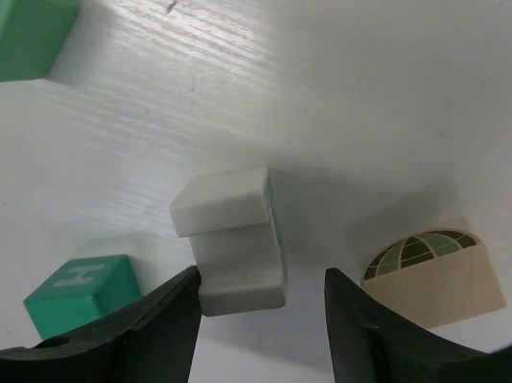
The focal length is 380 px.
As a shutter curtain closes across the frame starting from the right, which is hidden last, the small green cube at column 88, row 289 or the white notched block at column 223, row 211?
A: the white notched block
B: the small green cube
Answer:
B
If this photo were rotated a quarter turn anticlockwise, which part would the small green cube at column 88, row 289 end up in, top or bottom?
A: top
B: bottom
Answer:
B
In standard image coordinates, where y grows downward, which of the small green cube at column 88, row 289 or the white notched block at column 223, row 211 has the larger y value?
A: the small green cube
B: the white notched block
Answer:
A
